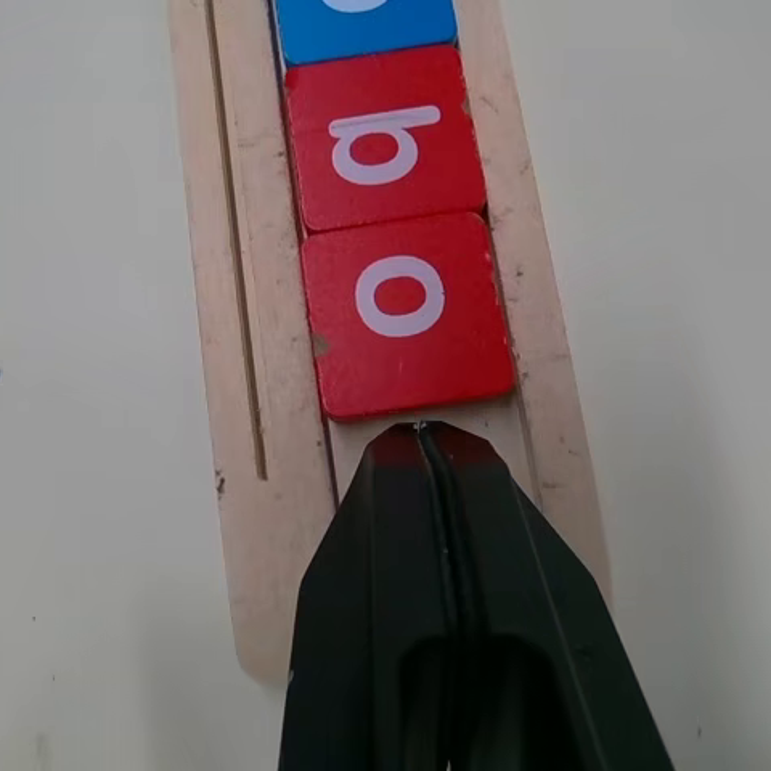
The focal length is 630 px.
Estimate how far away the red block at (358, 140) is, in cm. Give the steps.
Actual span ≈ 3.2 cm
Opposite edges: (292, 150), (472, 125)
Span in the image = √((472 − 292)² + (150 − 125)²) = 182 px
Distance = focal length × actual span ÷ span in the image = 630 × 3.2 ÷ 182 = 11.1 cm
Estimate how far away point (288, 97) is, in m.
0.113
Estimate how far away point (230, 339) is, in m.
0.112
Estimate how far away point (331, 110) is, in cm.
11.1
